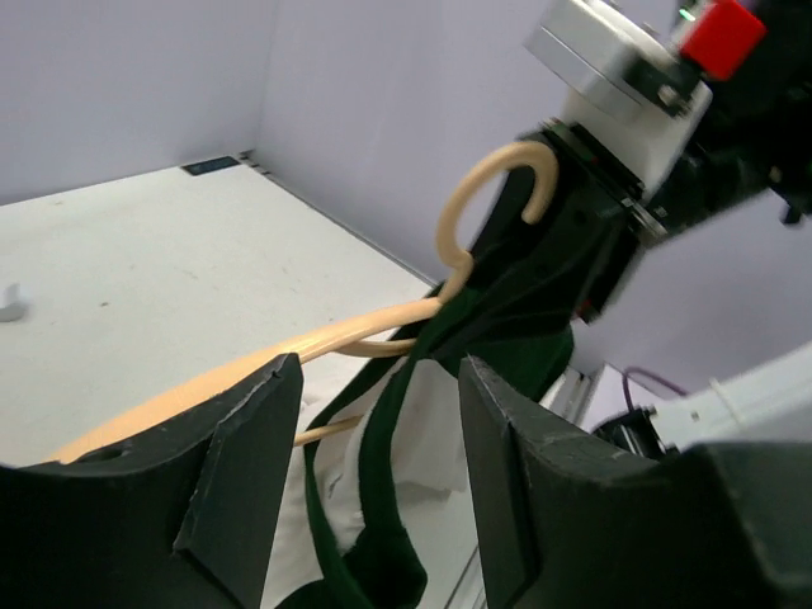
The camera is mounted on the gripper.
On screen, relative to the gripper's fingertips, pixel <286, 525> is lower.
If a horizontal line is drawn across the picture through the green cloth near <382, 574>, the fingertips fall above it.
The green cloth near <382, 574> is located 22 centimetres from the end effector's fingertips.
